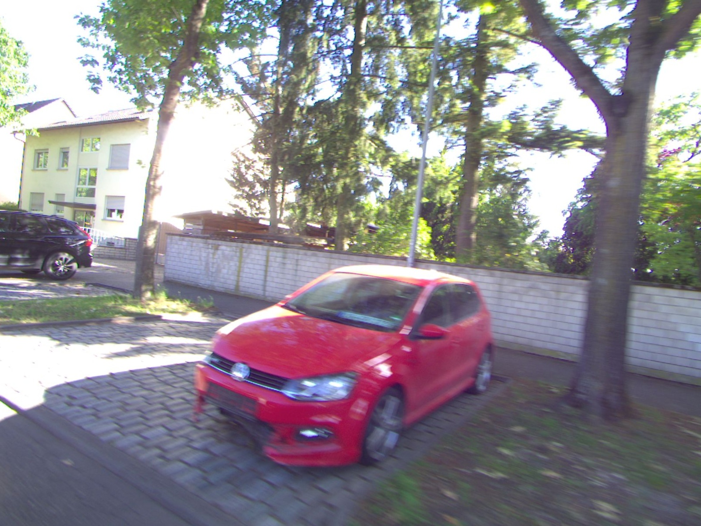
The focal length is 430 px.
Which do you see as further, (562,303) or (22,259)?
(22,259)

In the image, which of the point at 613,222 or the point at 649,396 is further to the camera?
the point at 649,396

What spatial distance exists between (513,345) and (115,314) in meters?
7.09

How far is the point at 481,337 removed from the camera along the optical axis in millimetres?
5017

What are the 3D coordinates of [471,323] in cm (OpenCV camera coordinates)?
(138, 66, 481)

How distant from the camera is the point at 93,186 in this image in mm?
28457

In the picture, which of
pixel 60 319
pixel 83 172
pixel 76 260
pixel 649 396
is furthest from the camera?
pixel 83 172

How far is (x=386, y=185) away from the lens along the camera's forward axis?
452 inches

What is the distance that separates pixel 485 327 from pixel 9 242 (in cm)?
1125

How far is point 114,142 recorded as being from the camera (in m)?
25.5

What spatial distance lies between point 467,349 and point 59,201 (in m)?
31.4

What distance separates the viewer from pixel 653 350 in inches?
254

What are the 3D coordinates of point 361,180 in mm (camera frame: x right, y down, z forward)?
(275, -1781, 9824)

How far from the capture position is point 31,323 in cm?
674

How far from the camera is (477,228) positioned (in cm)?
818

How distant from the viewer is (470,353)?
4.76 metres

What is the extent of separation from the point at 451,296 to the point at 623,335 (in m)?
1.72

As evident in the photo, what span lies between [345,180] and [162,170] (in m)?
3.83

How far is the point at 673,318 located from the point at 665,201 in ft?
6.62

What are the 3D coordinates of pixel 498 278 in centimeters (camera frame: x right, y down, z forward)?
(278, 28, 792)

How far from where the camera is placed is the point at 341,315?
3920 millimetres

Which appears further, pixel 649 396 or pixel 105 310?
pixel 105 310

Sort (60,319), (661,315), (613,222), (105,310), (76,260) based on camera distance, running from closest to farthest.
(613,222) < (661,315) < (60,319) < (105,310) < (76,260)
